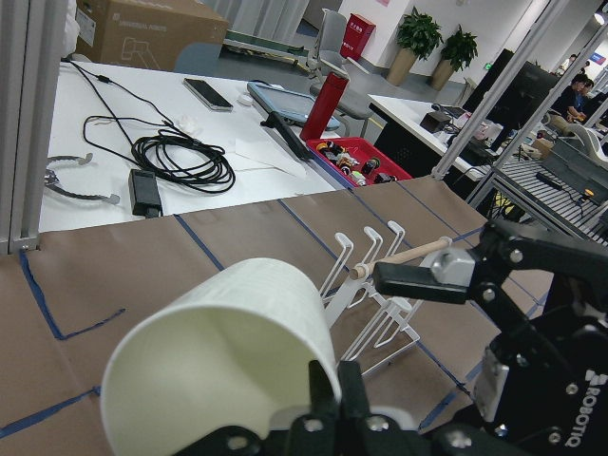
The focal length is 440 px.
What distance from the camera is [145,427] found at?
0.510 feet

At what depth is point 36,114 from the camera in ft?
1.419

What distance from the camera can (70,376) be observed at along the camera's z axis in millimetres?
445

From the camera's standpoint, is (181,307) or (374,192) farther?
(374,192)

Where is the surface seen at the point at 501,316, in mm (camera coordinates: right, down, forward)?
(79, 36, 179)

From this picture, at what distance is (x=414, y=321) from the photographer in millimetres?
774

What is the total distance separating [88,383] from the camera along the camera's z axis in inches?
17.62

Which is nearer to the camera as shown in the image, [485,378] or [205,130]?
[485,378]

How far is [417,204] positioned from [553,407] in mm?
1014

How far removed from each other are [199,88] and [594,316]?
1.283m

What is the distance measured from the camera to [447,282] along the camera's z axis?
0.181 meters

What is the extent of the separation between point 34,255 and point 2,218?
0.225ft

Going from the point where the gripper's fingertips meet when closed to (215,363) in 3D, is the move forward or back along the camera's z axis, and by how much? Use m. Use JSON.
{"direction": "forward", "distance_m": 0.033}

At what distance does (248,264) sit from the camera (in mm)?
194

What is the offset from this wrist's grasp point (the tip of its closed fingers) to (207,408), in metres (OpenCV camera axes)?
(-0.052, 0.015, 0.017)

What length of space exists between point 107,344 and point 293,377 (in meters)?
0.370

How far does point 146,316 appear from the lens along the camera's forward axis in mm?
540

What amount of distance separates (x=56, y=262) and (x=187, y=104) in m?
0.774

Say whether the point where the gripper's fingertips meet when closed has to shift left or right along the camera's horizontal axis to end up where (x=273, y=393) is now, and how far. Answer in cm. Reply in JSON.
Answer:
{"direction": "left", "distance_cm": 2.7}

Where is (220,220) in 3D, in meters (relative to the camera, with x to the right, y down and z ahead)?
(-0.149, -0.011, 0.750)

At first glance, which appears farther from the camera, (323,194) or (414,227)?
(414,227)

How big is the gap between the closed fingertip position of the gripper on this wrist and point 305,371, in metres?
0.037

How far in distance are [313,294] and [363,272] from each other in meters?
0.313

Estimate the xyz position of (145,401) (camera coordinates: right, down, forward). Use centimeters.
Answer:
(-5.9, 6.3, 15.9)

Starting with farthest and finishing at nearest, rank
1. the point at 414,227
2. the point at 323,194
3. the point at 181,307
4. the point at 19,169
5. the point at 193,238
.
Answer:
the point at 414,227
the point at 323,194
the point at 193,238
the point at 19,169
the point at 181,307

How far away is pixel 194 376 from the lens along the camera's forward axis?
182 millimetres

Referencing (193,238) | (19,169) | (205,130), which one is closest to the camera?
(19,169)
